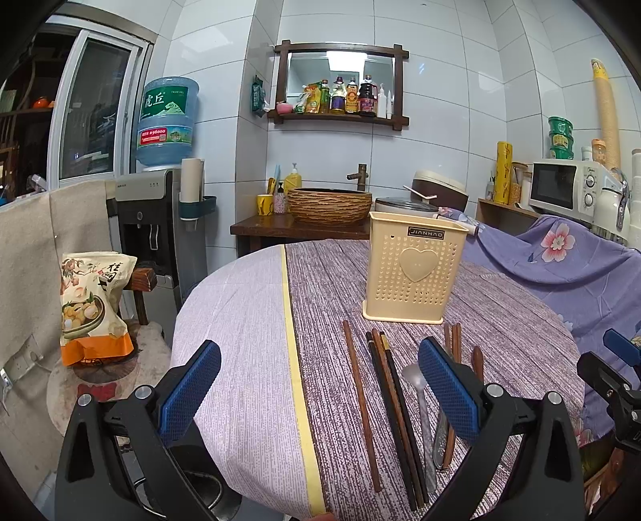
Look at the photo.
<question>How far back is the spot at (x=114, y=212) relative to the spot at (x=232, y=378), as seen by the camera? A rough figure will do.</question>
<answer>About 518 mm.</answer>
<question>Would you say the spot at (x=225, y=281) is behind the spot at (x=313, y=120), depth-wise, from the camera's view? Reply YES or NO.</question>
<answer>NO.</answer>
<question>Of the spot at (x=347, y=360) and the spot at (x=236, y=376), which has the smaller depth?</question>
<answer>The spot at (x=236, y=376).</answer>
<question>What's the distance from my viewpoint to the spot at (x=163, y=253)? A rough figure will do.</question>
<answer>About 824 mm.</answer>
